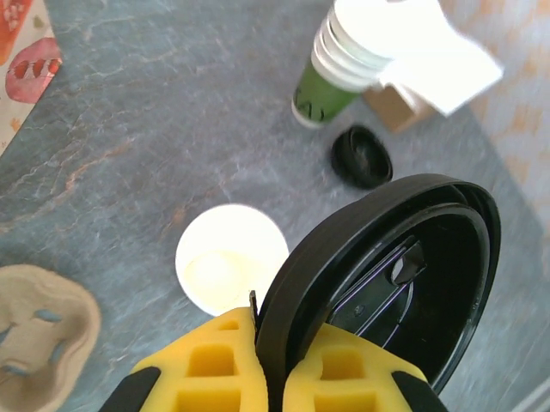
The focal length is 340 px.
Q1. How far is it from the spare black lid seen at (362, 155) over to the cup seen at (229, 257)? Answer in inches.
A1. About 9.0 in

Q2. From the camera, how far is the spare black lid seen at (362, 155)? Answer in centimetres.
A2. About 45.7 cm

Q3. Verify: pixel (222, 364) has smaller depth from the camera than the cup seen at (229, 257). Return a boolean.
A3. True

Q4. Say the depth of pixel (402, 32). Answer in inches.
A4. About 14.2 in

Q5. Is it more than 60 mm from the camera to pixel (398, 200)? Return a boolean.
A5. True

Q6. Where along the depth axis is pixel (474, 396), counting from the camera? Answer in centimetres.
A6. About 40.5 cm

